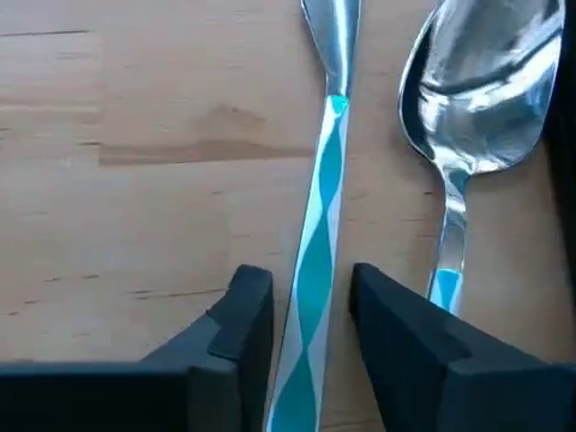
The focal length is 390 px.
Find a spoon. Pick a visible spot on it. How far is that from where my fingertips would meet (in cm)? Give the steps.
Where the fingertips would meet: pixel (320, 283), depth ~ 10.9 cm
Spoon: pixel (477, 85), depth ~ 10.9 cm
Forward = object depth - fingertip depth = 10.9 - 10.9 = 0.0 cm
Right of the fingertips ~ 4.4 cm
Down from the fingertips ~ -5.6 cm
Total distance = sqrt(forward**2 + right**2 + down**2) = sqrt(0.0**2 + 4.4**2 + (-5.6)**2) = 7.1 cm
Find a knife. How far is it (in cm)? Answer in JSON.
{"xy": [316, 263], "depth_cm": 10.6}
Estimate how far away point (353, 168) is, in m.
0.116
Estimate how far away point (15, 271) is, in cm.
10.8
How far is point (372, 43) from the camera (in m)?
0.121
